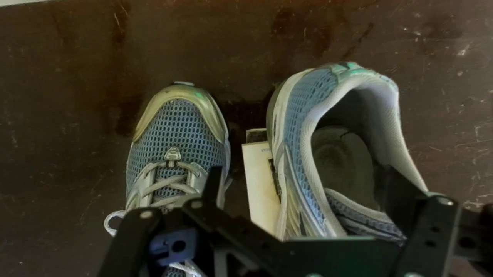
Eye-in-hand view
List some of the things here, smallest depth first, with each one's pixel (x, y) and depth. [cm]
blue mesh sneaker: [328, 126]; 22.2 cm
blue mesh sneaker: [181, 133]; 24.8 cm
white cardboard box: [264, 202]; 27.0 cm

